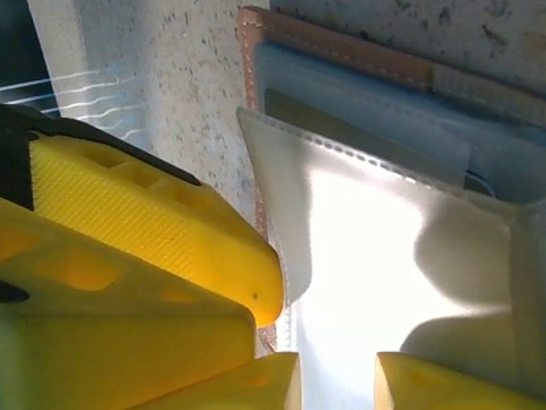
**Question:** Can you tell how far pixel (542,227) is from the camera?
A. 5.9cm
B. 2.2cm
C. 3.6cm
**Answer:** A

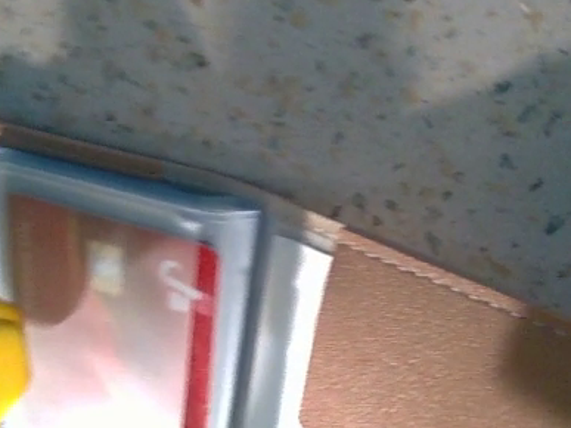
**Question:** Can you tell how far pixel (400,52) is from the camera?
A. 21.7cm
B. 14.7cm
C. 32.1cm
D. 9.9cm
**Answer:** D

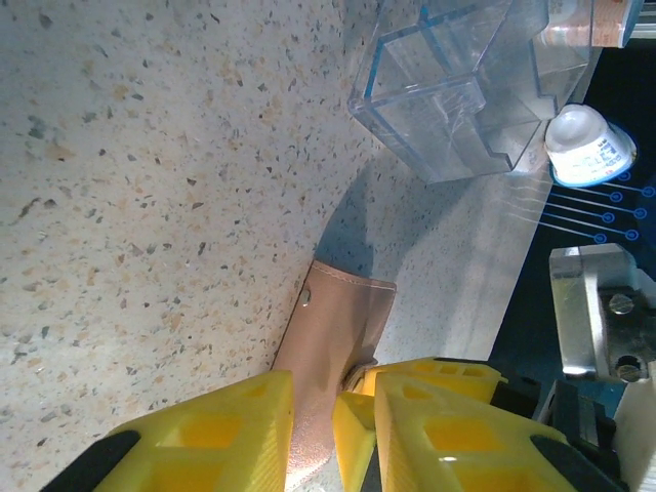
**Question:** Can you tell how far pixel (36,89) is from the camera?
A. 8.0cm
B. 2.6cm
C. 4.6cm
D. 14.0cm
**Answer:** A

